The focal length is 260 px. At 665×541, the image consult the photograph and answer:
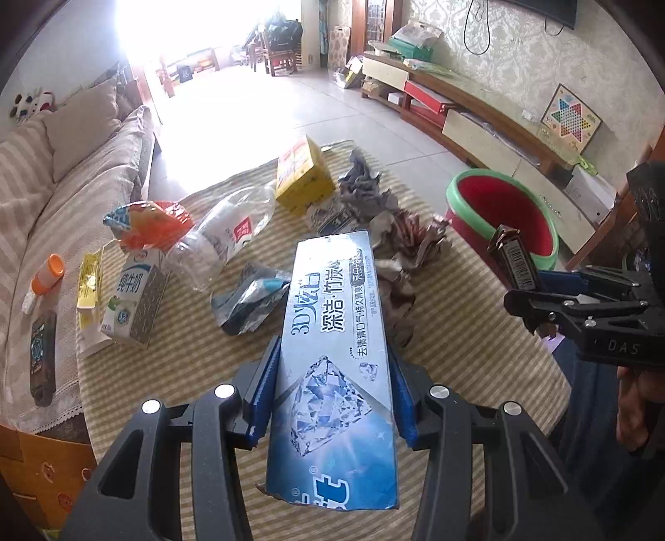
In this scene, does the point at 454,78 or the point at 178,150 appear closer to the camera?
the point at 454,78

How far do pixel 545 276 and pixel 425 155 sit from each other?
4.203ft

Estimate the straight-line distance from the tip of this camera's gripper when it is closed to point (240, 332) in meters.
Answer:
0.116

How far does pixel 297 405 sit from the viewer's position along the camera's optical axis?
85 mm

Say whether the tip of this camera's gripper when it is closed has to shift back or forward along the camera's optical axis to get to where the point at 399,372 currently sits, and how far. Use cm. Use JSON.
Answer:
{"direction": "back", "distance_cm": 4.1}

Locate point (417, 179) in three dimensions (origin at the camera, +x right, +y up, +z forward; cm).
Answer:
(38.8, 46.7, 107.5)

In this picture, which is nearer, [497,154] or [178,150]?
[497,154]

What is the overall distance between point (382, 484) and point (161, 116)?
9.428 ft

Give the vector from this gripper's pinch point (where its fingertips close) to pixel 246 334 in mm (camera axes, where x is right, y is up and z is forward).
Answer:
(-84, -18, 105)

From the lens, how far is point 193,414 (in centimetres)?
6.2

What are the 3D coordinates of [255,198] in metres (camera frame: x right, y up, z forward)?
(-0.090, 0.095, 0.276)

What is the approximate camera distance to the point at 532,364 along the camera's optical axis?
21.4cm

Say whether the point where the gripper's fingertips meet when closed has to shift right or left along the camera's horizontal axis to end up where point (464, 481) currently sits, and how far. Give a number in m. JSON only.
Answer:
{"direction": "right", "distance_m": 0.031}

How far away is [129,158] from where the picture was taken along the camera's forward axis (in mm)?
653

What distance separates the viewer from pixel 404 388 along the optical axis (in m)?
0.080

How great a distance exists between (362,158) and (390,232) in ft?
0.296

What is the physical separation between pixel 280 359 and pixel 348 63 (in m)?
2.607

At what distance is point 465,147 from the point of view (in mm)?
1098

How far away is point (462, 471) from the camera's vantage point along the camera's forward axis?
0.141 ft

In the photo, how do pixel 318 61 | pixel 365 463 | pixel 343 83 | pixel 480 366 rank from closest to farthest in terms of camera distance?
pixel 365 463, pixel 480 366, pixel 343 83, pixel 318 61

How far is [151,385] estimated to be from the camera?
200 mm

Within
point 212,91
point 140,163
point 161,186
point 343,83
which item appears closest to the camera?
point 140,163

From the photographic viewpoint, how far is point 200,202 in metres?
0.334

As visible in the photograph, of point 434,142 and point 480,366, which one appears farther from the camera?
point 434,142

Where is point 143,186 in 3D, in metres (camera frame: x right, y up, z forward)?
(-0.788, 0.392, 0.793)

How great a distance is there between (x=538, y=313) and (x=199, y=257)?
28.3 cm

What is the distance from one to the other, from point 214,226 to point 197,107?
242.4cm
